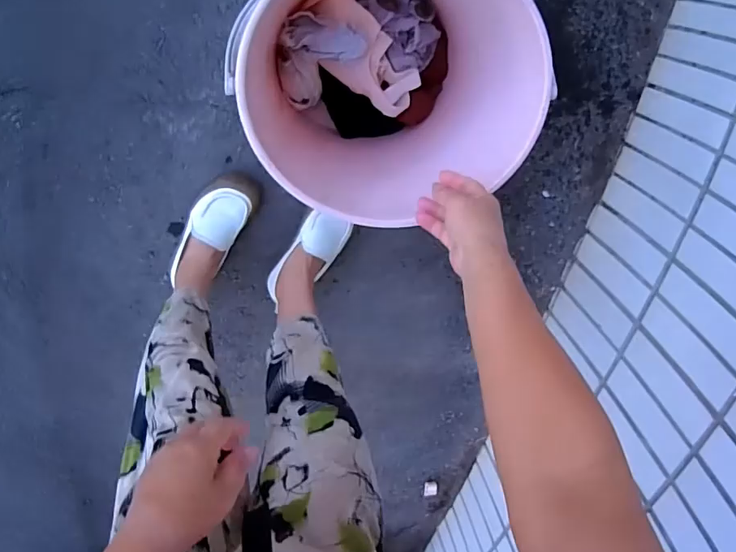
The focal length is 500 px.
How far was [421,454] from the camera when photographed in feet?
4.158

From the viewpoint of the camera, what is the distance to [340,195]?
0.585 metres

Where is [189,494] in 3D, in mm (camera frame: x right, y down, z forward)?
(-122, 141, 299)

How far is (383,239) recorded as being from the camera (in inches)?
38.21

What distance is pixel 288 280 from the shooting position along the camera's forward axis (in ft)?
2.804

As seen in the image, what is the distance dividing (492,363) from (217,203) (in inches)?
23.93

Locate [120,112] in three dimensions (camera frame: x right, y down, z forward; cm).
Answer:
(-42.8, -30.3, 77.4)

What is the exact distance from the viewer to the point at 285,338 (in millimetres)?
768

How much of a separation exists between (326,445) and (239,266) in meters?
0.456

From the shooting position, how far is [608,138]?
2.946 feet

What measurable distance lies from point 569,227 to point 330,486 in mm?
736

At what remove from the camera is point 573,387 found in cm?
32.4

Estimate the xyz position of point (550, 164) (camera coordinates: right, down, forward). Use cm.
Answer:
(34.9, -22.9, 92.8)

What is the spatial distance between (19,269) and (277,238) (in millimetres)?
552

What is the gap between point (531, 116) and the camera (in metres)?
0.551

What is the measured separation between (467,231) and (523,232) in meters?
0.595

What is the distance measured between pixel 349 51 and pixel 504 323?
443 millimetres

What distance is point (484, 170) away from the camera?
62.2 centimetres
